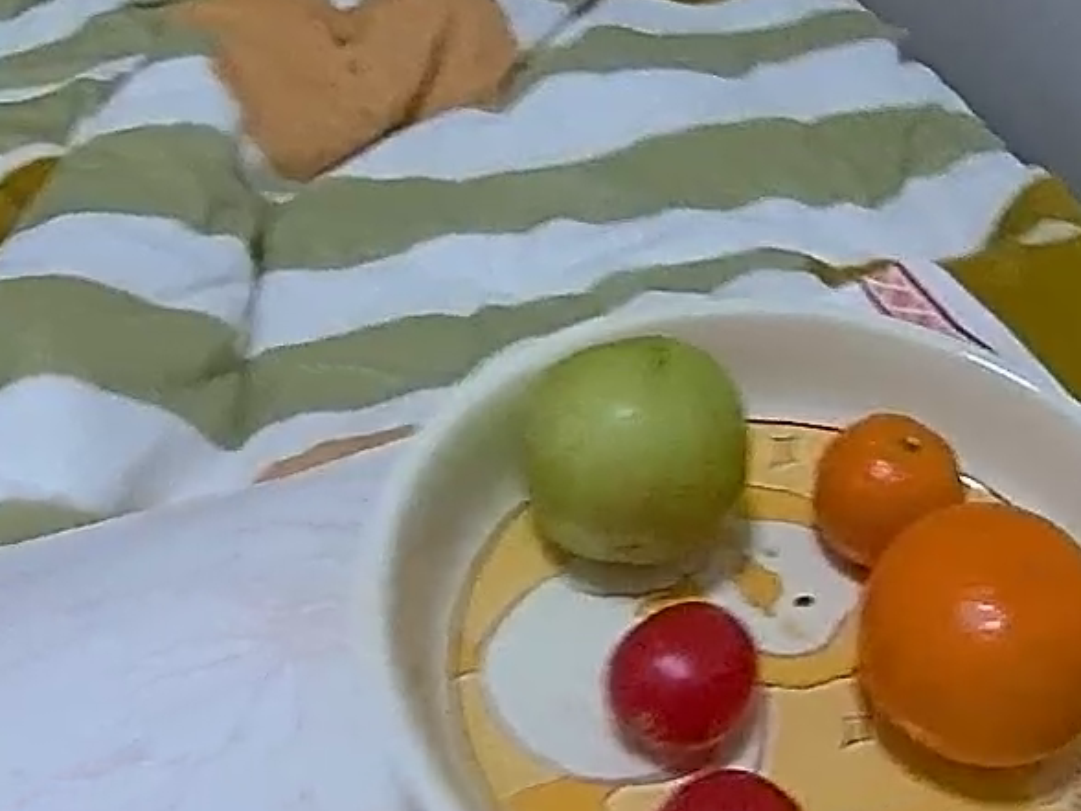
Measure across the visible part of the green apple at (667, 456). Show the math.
Physical size ≈ 5.1 cm
Edge pixels: (522, 481), (748, 443)
Size in the image = √((748 - 522)² + (481 - 443)²) = 229 px
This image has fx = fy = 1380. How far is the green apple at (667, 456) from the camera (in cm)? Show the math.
Depth = focal length · physical size / size in the image = 1380 · 5.1 / 229 = 30.7 cm
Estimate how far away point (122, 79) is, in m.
0.792
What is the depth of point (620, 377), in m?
0.295
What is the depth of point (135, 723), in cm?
29.5
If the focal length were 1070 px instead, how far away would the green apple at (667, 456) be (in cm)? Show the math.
Depth = focal length · physical size / size in the image = 1070 · 5.1 / 229 = 23.8 cm
